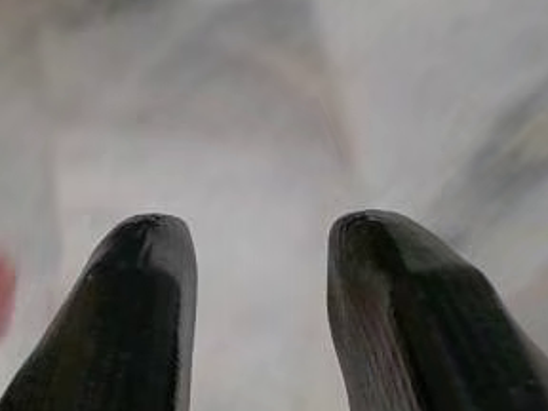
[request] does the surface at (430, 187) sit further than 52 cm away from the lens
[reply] Yes
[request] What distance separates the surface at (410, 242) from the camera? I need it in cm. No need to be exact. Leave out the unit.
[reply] 9
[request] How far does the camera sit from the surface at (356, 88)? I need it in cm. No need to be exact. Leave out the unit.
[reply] 78
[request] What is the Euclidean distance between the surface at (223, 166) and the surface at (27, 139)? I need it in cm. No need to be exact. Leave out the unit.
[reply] 24
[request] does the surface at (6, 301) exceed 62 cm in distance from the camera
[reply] Yes
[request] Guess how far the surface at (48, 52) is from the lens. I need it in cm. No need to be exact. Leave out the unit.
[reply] 88
